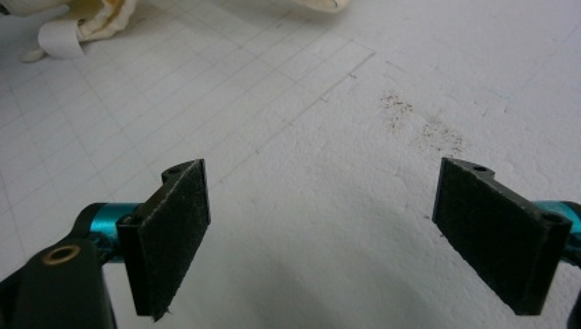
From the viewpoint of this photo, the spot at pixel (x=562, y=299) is 3.9 inches away.
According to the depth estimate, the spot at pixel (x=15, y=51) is 10.3 inches from the camera.
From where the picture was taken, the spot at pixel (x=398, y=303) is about 4.2 inches away.
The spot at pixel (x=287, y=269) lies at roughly 4.8 inches from the camera.
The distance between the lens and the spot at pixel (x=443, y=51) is 6.7 inches.
